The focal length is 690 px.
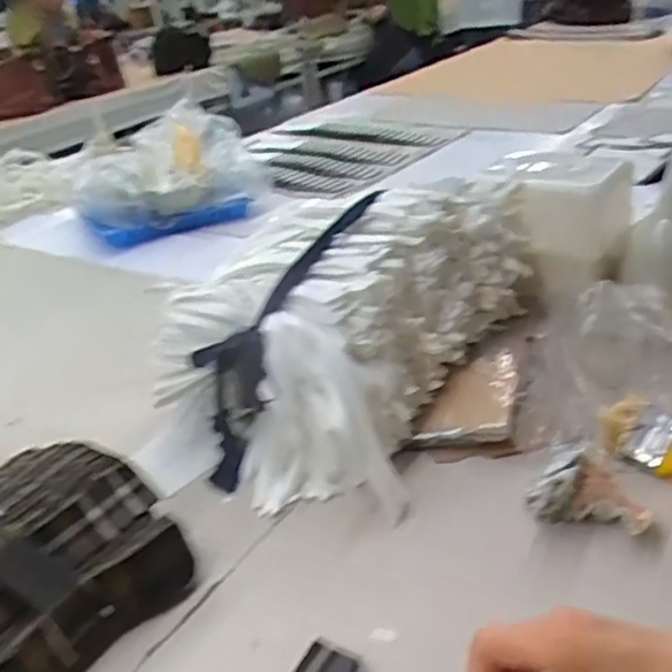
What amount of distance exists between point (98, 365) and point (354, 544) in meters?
0.344

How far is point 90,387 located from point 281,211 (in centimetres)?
68.4

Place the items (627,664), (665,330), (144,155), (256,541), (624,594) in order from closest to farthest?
(627,664) → (624,594) → (256,541) → (665,330) → (144,155)

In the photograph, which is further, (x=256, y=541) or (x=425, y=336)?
(x=425, y=336)

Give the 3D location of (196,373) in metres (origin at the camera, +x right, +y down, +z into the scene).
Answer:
(-0.125, 0.034, 0.617)

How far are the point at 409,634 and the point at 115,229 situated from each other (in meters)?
0.901

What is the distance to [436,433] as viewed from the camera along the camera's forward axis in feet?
1.952

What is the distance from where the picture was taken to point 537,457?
58.6 cm

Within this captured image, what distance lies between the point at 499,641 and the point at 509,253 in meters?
0.434

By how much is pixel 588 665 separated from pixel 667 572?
0.598 ft

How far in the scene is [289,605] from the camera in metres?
0.467

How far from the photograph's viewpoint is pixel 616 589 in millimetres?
466

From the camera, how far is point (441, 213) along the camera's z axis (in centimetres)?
65.6

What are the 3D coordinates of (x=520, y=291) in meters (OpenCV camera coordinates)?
(0.198, -0.048, 0.738)

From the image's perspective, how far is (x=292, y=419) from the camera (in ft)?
1.877

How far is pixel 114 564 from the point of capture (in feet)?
1.535

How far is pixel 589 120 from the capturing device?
1.485 metres

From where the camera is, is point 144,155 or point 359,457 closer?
point 359,457

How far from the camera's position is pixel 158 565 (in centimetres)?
48.8

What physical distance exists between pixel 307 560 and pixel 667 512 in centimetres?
27.0

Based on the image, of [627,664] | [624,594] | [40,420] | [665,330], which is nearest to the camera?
[627,664]

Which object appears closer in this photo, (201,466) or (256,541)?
(256,541)

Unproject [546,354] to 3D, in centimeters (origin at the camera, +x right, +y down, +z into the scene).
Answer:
(20.2, 1.8, 66.1)
